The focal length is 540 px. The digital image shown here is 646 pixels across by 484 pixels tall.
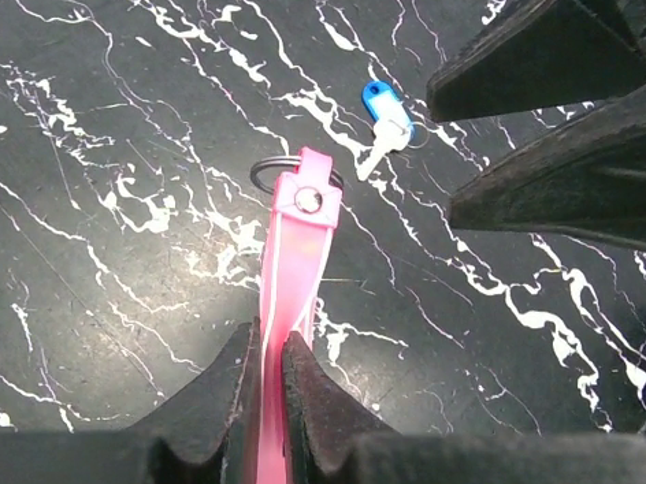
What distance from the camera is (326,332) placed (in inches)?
12.79

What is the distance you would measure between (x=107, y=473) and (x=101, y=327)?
277 mm

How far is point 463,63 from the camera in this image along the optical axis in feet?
0.531

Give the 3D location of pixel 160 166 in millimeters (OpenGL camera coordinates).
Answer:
(-98, 46, -320)

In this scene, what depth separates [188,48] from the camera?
345 mm

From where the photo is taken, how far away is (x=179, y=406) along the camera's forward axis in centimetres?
8.5

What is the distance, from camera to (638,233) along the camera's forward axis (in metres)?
0.142

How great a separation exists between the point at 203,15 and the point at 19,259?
0.640 ft

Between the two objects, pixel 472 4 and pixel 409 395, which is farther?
pixel 472 4

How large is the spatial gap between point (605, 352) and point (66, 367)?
351 mm

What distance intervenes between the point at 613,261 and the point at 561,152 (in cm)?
32.3

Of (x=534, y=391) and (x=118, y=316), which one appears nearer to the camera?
(x=118, y=316)

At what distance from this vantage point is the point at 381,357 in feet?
1.088

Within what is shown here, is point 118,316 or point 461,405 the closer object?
point 118,316

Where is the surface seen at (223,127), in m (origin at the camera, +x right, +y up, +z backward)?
(-0.063, 0.072, -0.338)

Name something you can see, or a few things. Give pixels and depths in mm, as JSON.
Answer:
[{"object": "blue key", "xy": [388, 107], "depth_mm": 375}, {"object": "counter", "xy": [14, 238], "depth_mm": 283}, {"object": "strap", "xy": [296, 264], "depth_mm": 148}]

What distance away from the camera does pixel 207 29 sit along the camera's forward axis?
0.353 meters

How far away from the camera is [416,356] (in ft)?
1.113
